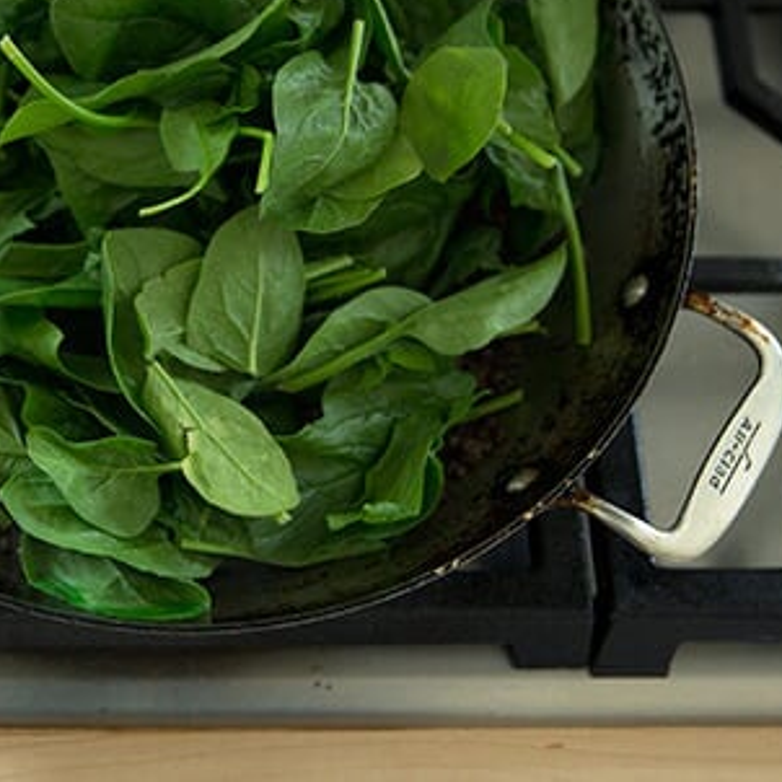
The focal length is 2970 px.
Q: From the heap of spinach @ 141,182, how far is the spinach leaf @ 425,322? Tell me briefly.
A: Close to 10.1 cm.
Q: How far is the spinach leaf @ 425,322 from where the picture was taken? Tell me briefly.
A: I'd say 94.7 cm.
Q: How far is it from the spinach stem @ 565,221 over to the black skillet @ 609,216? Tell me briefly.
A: roughly 3.9 cm
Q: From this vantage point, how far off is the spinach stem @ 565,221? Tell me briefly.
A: Roughly 98.2 cm from the viewpoint.
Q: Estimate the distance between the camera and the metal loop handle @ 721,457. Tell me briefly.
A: I'd say 94.2 cm.
